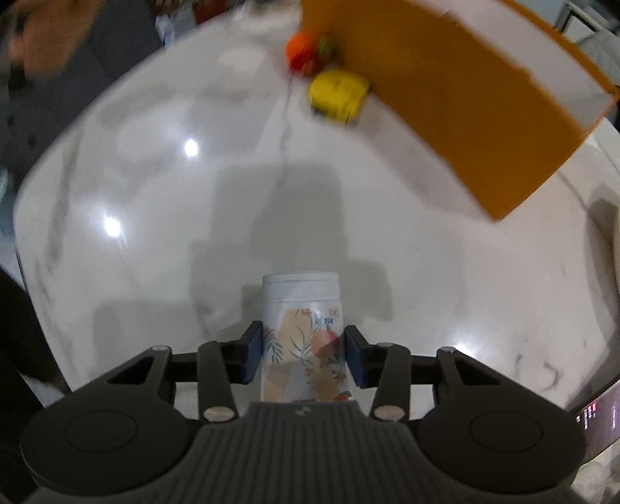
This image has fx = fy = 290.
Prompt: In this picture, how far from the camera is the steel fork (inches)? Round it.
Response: I'd need a view that shows the steel fork, and this one doesn't.

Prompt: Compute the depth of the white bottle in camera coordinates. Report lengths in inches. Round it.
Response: 5in.

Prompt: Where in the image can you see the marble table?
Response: x=174, y=174

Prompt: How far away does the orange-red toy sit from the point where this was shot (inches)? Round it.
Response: 9in.

